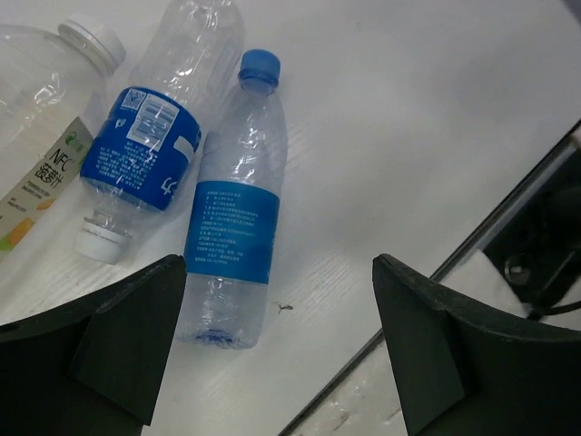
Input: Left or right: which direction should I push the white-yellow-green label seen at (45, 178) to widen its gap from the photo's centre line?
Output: left
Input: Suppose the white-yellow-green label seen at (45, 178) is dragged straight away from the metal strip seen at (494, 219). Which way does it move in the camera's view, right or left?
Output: left
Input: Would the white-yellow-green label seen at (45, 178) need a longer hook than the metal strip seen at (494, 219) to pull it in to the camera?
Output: no
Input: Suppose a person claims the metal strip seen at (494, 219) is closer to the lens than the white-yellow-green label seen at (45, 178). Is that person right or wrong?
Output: wrong
